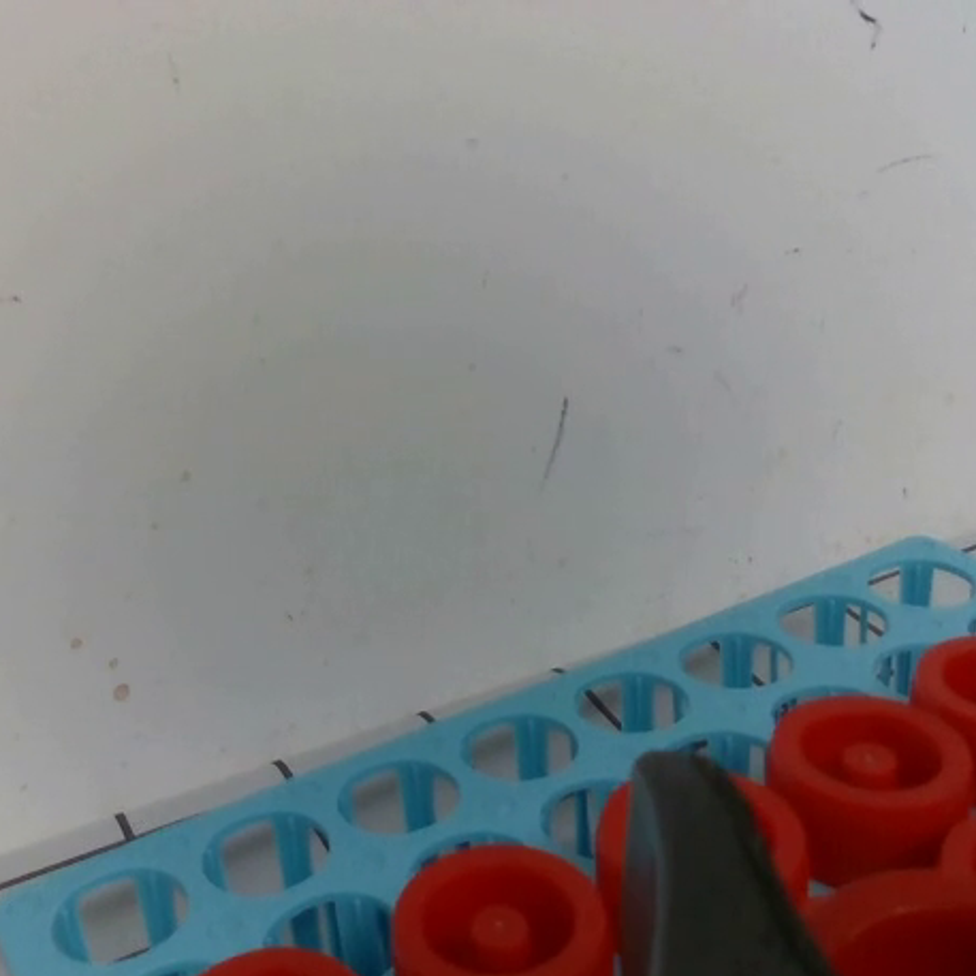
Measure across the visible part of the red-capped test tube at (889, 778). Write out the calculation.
Actual span ≈ 2.7 cm
Endpoints: (789, 800), (970, 762)
Span in the image = sqrt((970 - 789)^2 + (800 - 762)^2) = 185 px
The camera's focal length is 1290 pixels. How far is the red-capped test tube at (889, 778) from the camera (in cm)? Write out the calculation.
Distance = focal length * actual span / span in the image = 1290 * 2.7 / 185 = 18.8 cm
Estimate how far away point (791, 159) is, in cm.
39.5
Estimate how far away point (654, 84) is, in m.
0.37
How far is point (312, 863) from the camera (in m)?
0.29
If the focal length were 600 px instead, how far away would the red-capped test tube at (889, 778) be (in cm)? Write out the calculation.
Distance = focal length * actual span / span in the image = 600 * 2.7 / 185 = 8.8 cm
